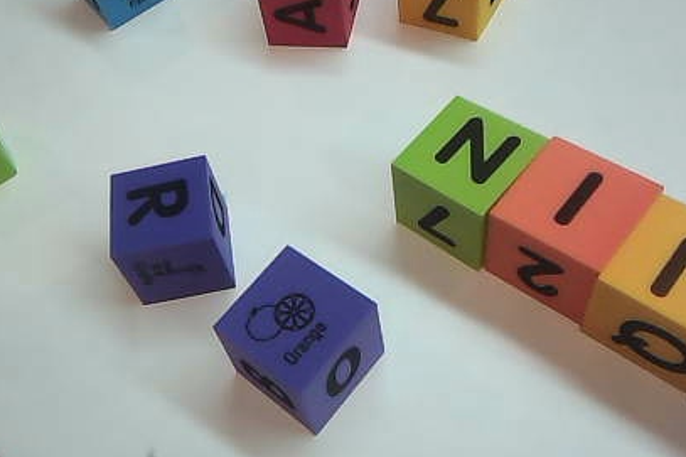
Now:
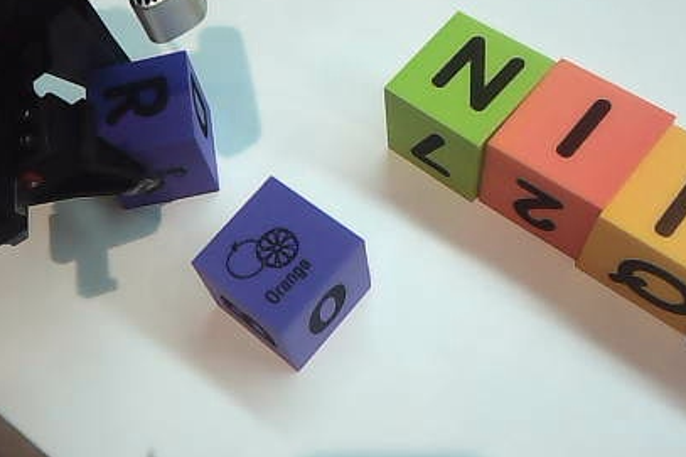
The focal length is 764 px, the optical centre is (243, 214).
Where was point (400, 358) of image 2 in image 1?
[414, 421]
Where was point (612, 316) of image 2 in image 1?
[617, 377]
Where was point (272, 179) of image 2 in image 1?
[288, 248]
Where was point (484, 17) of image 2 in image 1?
[481, 100]
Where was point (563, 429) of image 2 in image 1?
out of view
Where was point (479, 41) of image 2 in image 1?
[477, 121]
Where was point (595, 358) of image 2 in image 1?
[603, 418]
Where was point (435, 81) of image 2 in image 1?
[438, 158]
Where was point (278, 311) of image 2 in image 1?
[296, 371]
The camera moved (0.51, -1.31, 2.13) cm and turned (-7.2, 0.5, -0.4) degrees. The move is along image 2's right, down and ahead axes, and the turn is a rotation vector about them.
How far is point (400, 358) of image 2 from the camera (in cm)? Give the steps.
Match in image 1: (414, 421)
Lens distortion: small
With the camera's turn undone = (414, 421) rotated by (7.2, -0.5, 0.4) degrees = (402, 322)
Shift in y = 322 - 358 = -36 px
Pixels from centre = 322 - 214 = 108 px
Depth = (focal length · move down - pixels from centre · move ahead) / shift = (764 · (-1.31) - 108 · 2.13) / (-36) = (-1000.84 - 230.04) / (-36) = -1230.88 / (-36) = 34.2 cm
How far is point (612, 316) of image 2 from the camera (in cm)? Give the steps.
Match in image 1: (617, 377)
Lens distortion: small
With the camera's turn undone = (617, 377) rotated by (7.2, -0.5, 0.4) degrees = (601, 281)
Shift in y = 281 - 316 = -35 px
Pixels from centre = 281 - 214 = 67 px
Depth = (focal length · move down - pixels from centre · move ahead) / shift = (764 · (-1.31) - 67 · 2.13) / (-35) = (-1000.84 - 142.71) / (-35) = -1143.55 / (-35) = 32.7 cm
